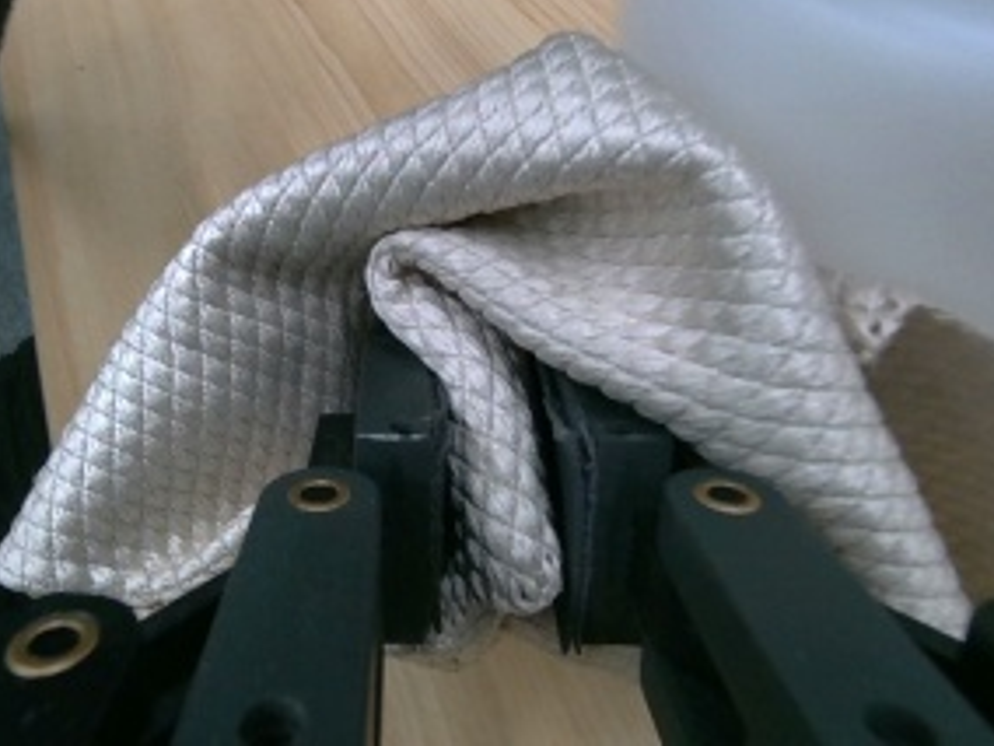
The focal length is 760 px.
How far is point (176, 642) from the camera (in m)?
0.066
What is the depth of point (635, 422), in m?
0.077
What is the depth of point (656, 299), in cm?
8.0
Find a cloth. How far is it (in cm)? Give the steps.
Location: (551, 309)
Opposite edges: (464, 88), (478, 620)
Size in pixels = √((478 - 464)² + (620 - 88)²) = 532 px
Physical size ≈ 5.8 cm
Depth = focal length · physical size / size in pixels = 760 · 5.8 / 532 = 8.3 cm
